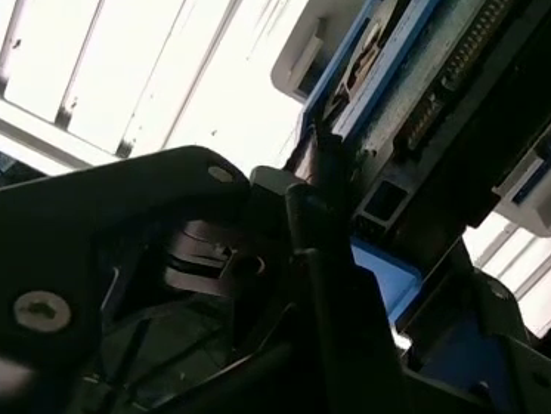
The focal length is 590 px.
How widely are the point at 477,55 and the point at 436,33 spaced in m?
0.018

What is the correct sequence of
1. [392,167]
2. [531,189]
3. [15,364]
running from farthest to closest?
[531,189] > [392,167] > [15,364]

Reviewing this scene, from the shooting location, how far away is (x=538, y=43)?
101mm

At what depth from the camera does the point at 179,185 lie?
0.102m

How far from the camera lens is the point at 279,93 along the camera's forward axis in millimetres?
350

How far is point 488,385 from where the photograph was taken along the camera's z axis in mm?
94

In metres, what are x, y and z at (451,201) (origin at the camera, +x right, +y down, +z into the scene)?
(0.036, -0.001, 0.116)

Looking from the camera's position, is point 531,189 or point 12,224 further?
point 531,189

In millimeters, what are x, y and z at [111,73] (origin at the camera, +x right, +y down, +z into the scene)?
(-95, -78, 358)

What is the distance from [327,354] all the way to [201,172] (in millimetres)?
46

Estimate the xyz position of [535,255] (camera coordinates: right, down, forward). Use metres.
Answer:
(0.177, 0.032, 0.382)

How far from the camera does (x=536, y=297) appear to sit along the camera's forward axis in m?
0.398

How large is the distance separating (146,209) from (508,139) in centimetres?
6.7

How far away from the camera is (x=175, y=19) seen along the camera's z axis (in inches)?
13.28

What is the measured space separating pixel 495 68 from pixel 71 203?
76 millimetres

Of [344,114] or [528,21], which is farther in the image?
[344,114]

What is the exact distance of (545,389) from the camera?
87 mm

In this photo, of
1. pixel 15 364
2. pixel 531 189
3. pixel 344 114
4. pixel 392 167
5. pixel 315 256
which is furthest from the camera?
pixel 531 189

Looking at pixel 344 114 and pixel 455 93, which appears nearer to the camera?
pixel 455 93

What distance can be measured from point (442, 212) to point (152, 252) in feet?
0.187

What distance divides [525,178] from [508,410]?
0.869 feet

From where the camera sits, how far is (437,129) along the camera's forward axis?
0.113m

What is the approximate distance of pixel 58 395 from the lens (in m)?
0.068
